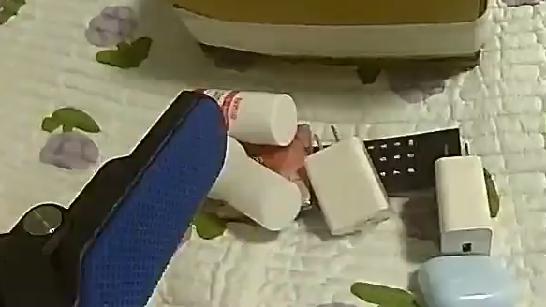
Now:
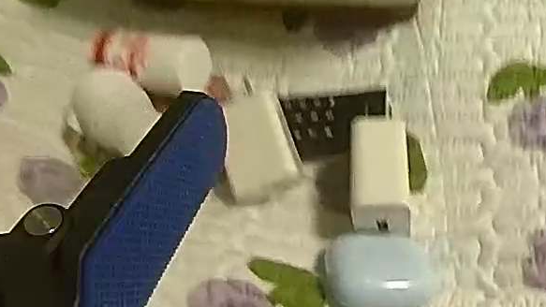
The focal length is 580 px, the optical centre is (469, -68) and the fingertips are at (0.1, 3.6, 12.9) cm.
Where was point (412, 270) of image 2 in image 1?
[494, 284]
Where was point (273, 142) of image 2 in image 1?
[363, 183]
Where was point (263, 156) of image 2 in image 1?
[355, 195]
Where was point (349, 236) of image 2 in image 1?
[438, 258]
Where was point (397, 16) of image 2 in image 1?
[461, 64]
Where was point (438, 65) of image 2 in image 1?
[502, 106]
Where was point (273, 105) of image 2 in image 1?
[359, 149]
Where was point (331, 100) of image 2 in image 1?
[409, 142]
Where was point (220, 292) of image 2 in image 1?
out of view
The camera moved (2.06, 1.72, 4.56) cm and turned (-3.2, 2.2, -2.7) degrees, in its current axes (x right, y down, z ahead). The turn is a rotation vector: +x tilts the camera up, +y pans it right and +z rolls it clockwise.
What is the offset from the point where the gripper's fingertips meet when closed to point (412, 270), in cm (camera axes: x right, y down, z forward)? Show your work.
In image 1: (494, 284)
Lens distortion: too large to triangulate
Estimated depth ≈ 22.8 cm
Right of the camera ≈ -2.6 cm
Down from the camera ≈ 15.3 cm
From the fingertips = (right, down, depth) - fingertips = (-2.6, 15.3, 22.8) - (0.1, 3.6, 12.9) = (-2.7, 11.7, 9.9) cm
If I closed now, would that point be between the fingertips? no
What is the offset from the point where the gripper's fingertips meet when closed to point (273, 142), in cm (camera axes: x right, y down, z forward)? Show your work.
In image 1: (363, 183)
Lens distortion: too large to triangulate
Estimated depth ≈ 27.1 cm
Right of the camera ≈ -10.1 cm
Down from the camera ≈ 10.8 cm
From the fingertips = (right, down, depth) - fingertips = (-10.1, 10.8, 27.1) - (0.1, 3.6, 12.9) = (-10.2, 7.2, 14.2) cm
If I closed now, would that point be between the fingertips? no
